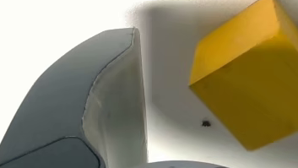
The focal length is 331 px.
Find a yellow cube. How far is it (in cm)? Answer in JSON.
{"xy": [262, 73], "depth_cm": 11.6}
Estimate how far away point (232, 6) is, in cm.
14.7
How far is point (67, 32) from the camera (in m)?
0.18
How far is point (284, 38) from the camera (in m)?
0.11
